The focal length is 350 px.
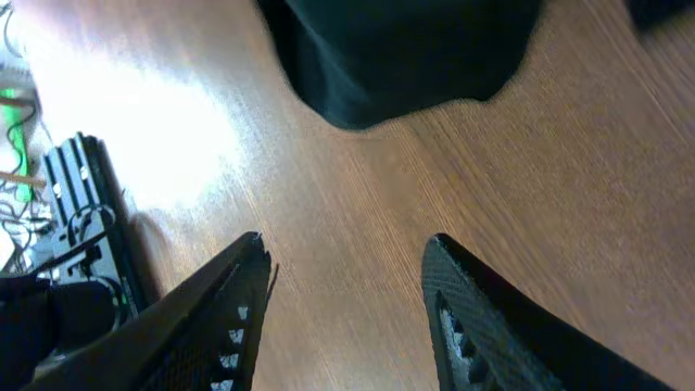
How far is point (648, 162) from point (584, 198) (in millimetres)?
55

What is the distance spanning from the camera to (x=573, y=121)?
29.6 centimetres

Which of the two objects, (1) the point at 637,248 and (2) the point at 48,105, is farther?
(2) the point at 48,105

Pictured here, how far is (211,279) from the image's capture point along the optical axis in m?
0.075

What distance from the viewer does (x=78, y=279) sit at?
36.1 centimetres

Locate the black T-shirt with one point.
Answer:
(402, 54)

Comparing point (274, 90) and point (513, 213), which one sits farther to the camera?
point (274, 90)

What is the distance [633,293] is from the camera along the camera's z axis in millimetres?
266

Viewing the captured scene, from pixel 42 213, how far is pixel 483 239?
73.09 inches

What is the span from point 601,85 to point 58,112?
60.5 cm

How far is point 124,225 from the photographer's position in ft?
1.293

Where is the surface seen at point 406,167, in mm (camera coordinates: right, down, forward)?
(57, -24, 325)

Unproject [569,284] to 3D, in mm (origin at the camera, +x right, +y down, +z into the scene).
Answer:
(179, 71, 277)

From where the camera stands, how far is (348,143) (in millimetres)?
342

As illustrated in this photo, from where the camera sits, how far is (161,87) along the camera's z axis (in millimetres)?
412

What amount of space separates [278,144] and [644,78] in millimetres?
326

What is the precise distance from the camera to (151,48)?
1.396 ft

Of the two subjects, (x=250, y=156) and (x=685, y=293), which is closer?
(x=685, y=293)
